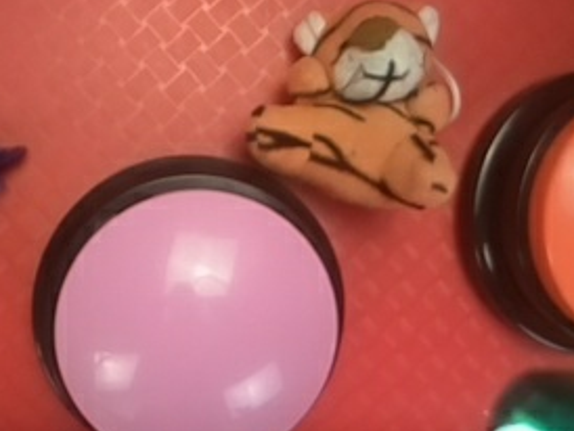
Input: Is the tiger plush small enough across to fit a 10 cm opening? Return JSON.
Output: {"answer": true}
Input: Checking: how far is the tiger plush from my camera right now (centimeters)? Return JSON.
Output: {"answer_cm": 17.7}
